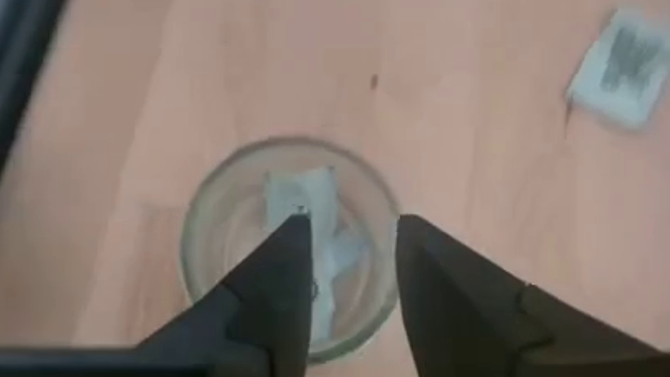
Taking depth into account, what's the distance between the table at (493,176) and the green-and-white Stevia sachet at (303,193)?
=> ~94 millimetres
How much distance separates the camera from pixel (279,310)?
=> ~74 millimetres
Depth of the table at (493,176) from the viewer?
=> ~224 millimetres
